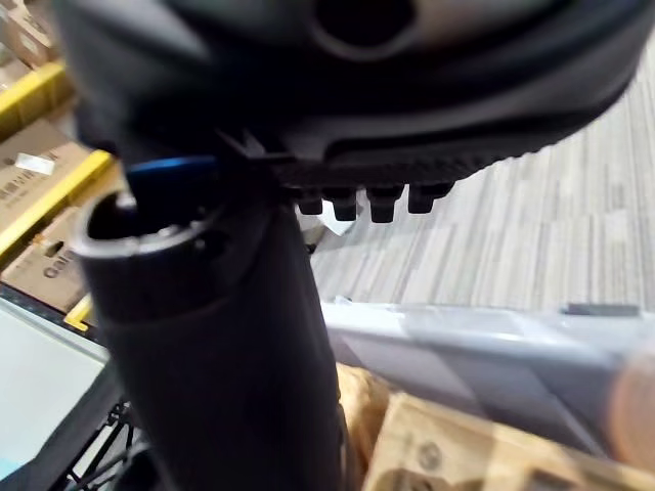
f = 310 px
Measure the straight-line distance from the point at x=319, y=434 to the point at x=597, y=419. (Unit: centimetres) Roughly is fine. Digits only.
8
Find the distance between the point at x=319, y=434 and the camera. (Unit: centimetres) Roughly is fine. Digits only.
7
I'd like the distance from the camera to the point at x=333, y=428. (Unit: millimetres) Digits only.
74
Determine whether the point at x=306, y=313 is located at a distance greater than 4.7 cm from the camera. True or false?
true
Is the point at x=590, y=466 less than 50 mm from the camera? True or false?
false
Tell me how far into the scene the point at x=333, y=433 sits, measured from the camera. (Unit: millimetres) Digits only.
74
